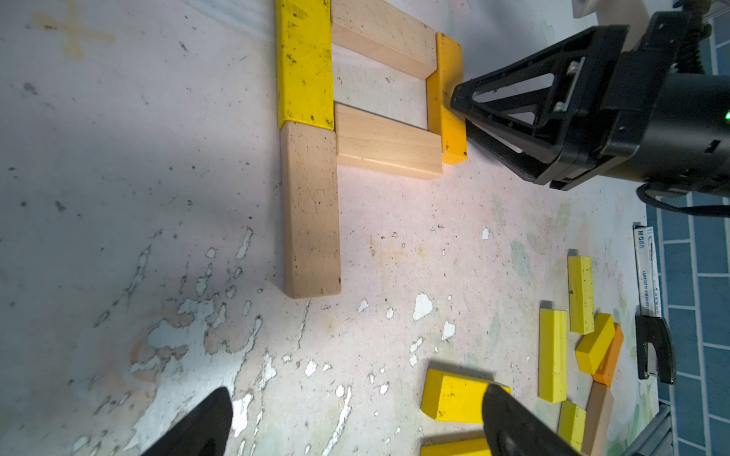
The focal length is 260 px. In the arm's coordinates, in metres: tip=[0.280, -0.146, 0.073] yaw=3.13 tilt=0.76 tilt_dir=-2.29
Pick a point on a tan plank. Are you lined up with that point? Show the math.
Tan plank: at (313, 276)
Spot straight below the gripper: (301, 346)
Offset right in the picture ≈ 0.001 m
Offset up in the picture ≈ 0.037 m
Picture right, in the arm's axes = (cos(yaw), sin(yaw)) = (cos(3.13), sin(3.13)) = (-1.000, 0.012)
Picture up, in the arm's axes = (-sin(yaw), cos(yaw)) = (-0.012, -1.000)
Move = offset right × picture right + offset up × picture up = 0.001 × (-1.000, 0.012) + 0.037 × (-0.012, -1.000) = (-0.001, -0.037) m
Goal = tip + move = (0.280, -0.146) + (-0.001, -0.037) = (0.279, -0.183) m
Length of the move = √((-0.001)² + (-0.037)²) = 0.037 m
Lined up (within 0.02 m)? 0.037 ≥ 0.02, so no
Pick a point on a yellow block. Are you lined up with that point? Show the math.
Yellow block: at (302, 16)
Spot straight below the gripper: (301, 346)
Offset right in the picture ≈ -0.007 m
Offset up in the picture ≈ 0.173 m
Picture right, in the arm's axes = (cos(yaw), sin(yaw)) = (cos(3.13), sin(3.13)) = (-1.000, 0.012)
Picture up, in the arm's axes = (-sin(yaw), cos(yaw)) = (-0.012, -1.000)
Move = offset right × picture right + offset up × picture up = -0.007 × (-1.000, 0.012) + 0.173 × (-0.012, -1.000) = (0.005, -0.173) m
Goal = tip + move = (0.280, -0.146) + (0.005, -0.173) = (0.285, -0.319) m
Length of the move = √(0.005² + (-0.173)²) = 0.173 m
Lined up (within 0.02 m)? 0.173 ≥ 0.02, so no
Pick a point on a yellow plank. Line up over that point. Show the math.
Yellow plank: at (579, 263)
Spot straight below the gripper: (301, 346)
Offset right in the picture ≈ 0.346 m
Offset up in the picture ≈ 0.043 m
Picture right, in the arm's axes = (cos(yaw), sin(yaw)) = (cos(3.13), sin(3.13)) = (-1.000, 0.012)
Picture up, in the arm's axes = (-sin(yaw), cos(yaw)) = (-0.012, -1.000)
Move = offset right × picture right + offset up × picture up = 0.346 × (-1.000, 0.012) + 0.043 × (-0.012, -1.000) = (-0.347, -0.039) m
Goal = tip + move = (0.280, -0.146) + (-0.347, -0.039) = (-0.067, -0.185) m
Length of the move = √((-0.347)² + (-0.039)²) = 0.349 m
Lined up before the move (within 0.02 m)? 0.349 ≥ 0.02, so no
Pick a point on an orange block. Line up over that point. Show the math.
Orange block: at (604, 374)
Spot straight below the gripper: (301, 346)
Offset right in the picture ≈ 0.407 m
Offset up in the picture ≈ -0.092 m
Picture right, in the arm's axes = (cos(yaw), sin(yaw)) = (cos(3.13), sin(3.13)) = (-1.000, 0.012)
Picture up, in the arm's axes = (-sin(yaw), cos(yaw)) = (-0.012, -1.000)
Move = offset right × picture right + offset up × picture up = 0.407 × (-1.000, 0.012) + (-0.092) × (-0.012, -1.000) = (-0.406, 0.097) m
Goal = tip + move = (0.280, -0.146) + (-0.406, 0.097) = (-0.126, -0.049) m
Length of the move = √((-0.406)² + 0.097²) = 0.417 m
Lined up before the move (within 0.02 m)? 0.417 ≥ 0.02, so no
